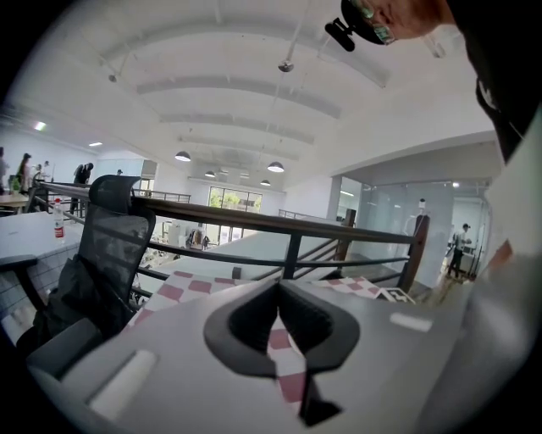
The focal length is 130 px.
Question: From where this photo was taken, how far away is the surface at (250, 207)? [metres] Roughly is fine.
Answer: 5.66

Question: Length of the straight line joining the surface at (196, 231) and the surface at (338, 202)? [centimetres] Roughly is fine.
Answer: 573

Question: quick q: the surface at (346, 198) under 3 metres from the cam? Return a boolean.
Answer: false

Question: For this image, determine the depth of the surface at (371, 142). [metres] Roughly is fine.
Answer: 1.73

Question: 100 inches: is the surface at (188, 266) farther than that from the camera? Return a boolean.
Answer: false

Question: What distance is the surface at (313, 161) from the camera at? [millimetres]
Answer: 3933

